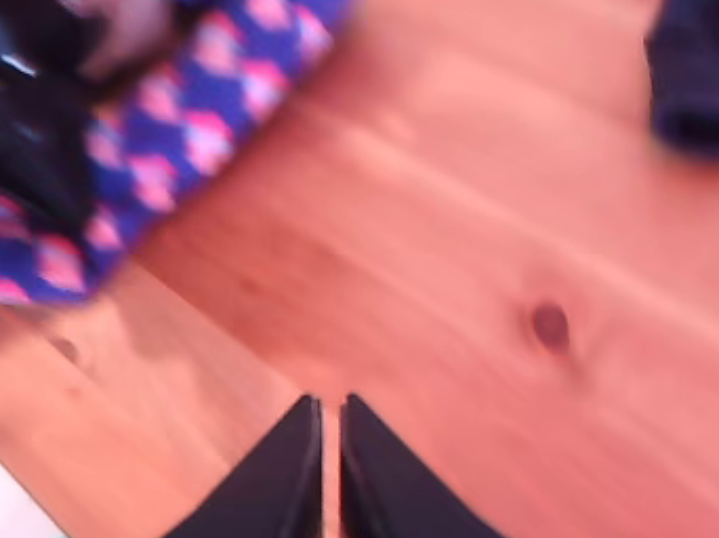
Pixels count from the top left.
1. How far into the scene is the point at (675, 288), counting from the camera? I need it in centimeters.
30.1 cm
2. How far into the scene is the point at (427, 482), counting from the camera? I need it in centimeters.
10.5 cm
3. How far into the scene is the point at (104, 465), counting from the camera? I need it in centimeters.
33.0 cm
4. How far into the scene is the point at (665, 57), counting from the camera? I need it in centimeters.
31.3 cm
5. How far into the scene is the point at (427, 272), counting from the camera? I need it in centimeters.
32.8 cm
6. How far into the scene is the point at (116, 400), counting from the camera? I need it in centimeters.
34.0 cm
